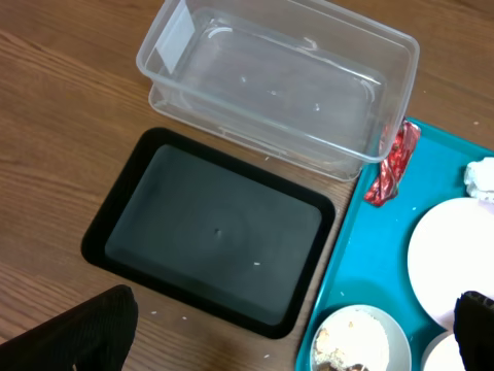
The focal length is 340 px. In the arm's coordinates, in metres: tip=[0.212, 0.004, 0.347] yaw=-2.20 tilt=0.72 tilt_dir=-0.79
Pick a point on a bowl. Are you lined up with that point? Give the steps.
Bowl: at (397, 341)
Spot straight below the gripper: (258, 279)
Gap right in the picture ≈ 0.171 m
Gap up in the picture ≈ -0.073 m
Picture right, in the arm's axes = (cos(yaw), sin(yaw)) = (cos(-2.20), sin(-2.20)) = (-0.589, -0.808)
Picture up, in the arm's axes = (-sin(yaw), cos(yaw)) = (0.808, -0.589)
Move = gap right × picture right + gap up × picture up = 0.171 × (-0.589, -0.808) + (-0.073) × (0.808, -0.589) = (-0.160, -0.095) m
New position = tip + move = (0.212, 0.004) + (-0.160, -0.095) = (0.052, -0.091) m
Length of the move = √((-0.160)² + (-0.095)²) = 0.186 m
Lined up (within 0.02 m)? 0.186 ≥ 0.02, so no
